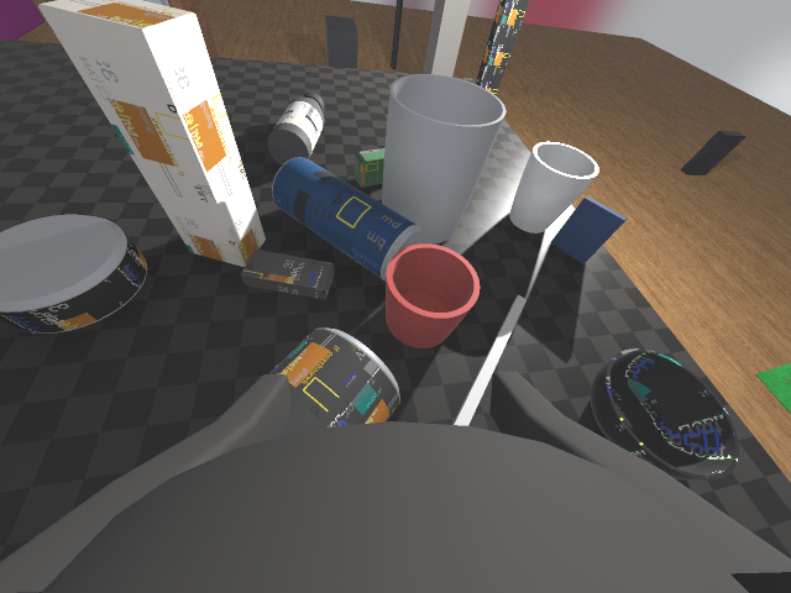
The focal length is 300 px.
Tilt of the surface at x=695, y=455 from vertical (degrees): 25°
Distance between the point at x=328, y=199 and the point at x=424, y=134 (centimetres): 8.8 cm
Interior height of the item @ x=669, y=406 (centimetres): 3.2 cm
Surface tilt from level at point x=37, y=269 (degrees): 0°
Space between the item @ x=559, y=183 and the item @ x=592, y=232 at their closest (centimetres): 0.6 cm
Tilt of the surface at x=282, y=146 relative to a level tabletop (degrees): 90°
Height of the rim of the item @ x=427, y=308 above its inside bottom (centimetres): 4.9 cm
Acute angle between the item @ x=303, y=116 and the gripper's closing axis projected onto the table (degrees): 85°
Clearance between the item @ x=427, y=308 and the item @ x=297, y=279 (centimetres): 4.8 cm
